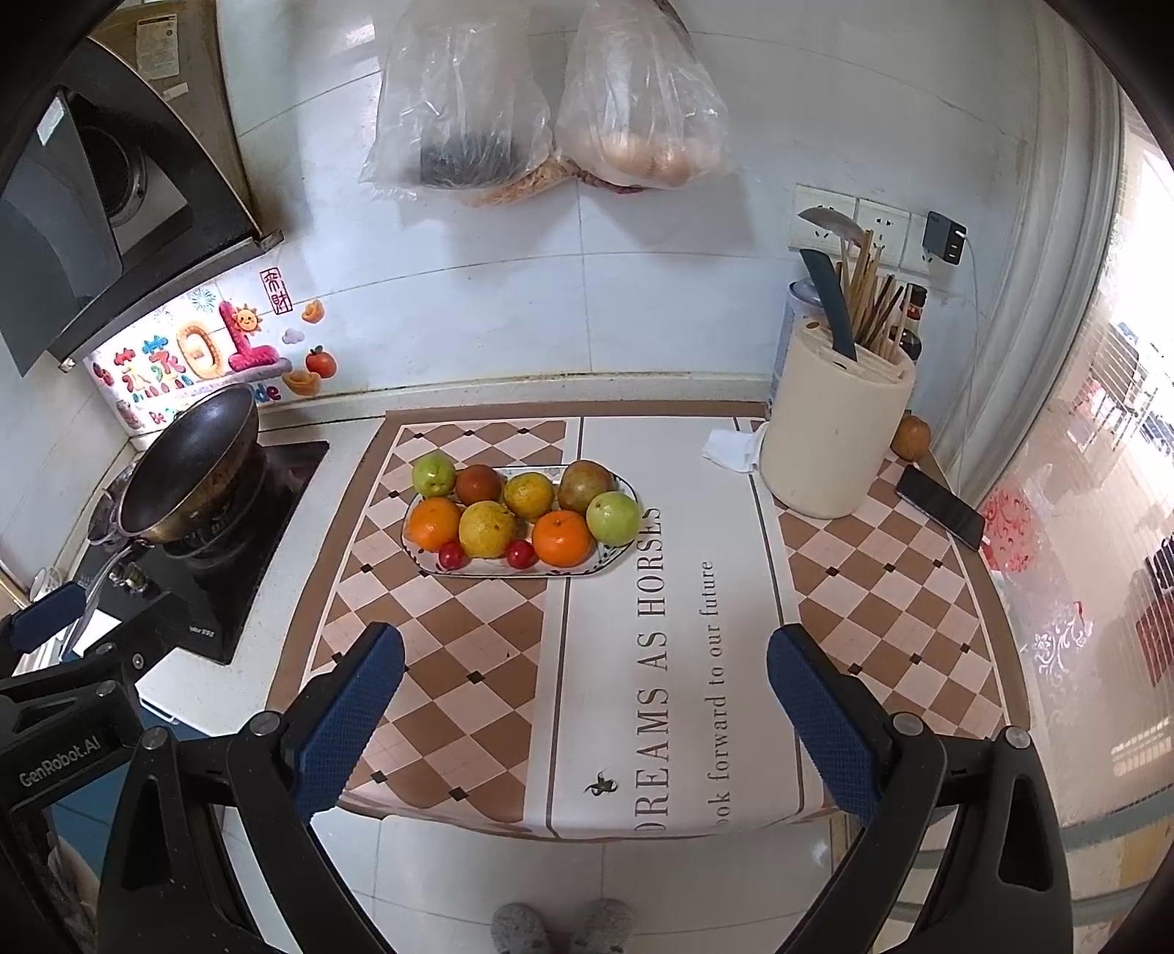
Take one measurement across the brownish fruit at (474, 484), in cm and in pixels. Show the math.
Actual size ≈ 5.5 cm
Endpoints: (455, 488), (501, 479)
Apparent size = sqrt((501 - 455)^2 + (488 - 479)^2) = 47 px
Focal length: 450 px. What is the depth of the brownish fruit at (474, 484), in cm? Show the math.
Distance = focal length * actual size / apparent size = 450 * 5.5 / 47 = 52.7 cm
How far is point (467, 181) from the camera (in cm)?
35.7
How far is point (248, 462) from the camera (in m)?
0.519
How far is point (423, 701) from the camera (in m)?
0.400
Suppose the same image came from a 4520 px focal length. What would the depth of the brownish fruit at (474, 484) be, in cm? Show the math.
Distance = focal length * actual size / apparent size = 4520 * 5.5 / 47 = 528.9 cm
